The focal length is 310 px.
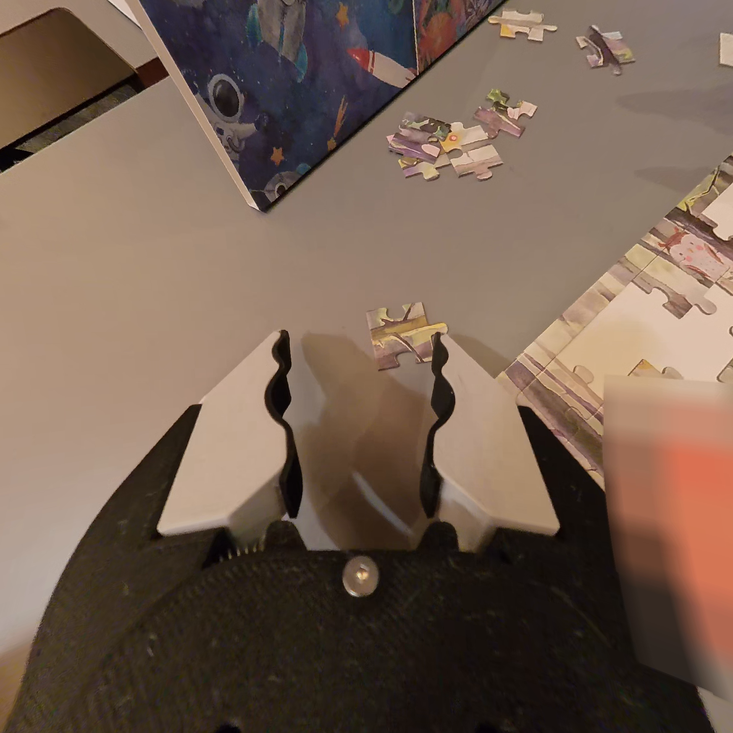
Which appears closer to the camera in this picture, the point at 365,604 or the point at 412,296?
the point at 365,604

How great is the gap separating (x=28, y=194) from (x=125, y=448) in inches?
6.77

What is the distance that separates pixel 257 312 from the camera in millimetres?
167

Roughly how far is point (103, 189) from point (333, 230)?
14.3cm

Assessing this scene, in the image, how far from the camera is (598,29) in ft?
0.76

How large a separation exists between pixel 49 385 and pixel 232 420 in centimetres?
14.0

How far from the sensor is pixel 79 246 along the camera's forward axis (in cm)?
17.6

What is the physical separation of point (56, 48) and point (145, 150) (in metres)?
0.12

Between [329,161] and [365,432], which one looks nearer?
[365,432]

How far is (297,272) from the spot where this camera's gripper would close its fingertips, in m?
0.06

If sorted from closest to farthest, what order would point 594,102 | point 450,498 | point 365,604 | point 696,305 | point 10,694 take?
point 365,604 < point 450,498 < point 10,694 < point 696,305 < point 594,102

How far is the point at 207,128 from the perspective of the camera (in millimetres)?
143

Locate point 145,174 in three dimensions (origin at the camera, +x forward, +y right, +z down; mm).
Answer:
(190, -137, -119)

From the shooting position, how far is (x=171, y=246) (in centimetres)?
17.7

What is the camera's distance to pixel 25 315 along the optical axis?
0.16m

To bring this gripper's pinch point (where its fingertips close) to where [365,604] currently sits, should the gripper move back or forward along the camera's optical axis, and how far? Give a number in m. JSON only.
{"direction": "back", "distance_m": 0.105}

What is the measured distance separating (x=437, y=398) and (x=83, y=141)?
27.2 centimetres

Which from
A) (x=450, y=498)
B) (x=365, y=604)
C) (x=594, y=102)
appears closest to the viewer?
(x=365, y=604)

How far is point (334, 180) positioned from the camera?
0.19m

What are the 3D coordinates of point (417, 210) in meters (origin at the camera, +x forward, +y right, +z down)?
(0.186, 0.031, -0.094)

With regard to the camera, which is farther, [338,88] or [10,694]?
[338,88]

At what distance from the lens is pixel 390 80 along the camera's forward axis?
0.651 ft

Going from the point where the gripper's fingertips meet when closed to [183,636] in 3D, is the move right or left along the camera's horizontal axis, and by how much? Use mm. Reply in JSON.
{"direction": "left", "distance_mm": 26}

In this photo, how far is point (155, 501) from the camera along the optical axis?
6.5 cm

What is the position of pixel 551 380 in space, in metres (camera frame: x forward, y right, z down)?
(0.158, 0.095, 0.007)

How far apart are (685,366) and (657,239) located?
0.255ft

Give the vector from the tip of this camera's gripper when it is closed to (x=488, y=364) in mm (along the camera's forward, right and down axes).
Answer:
(7, 63, 14)
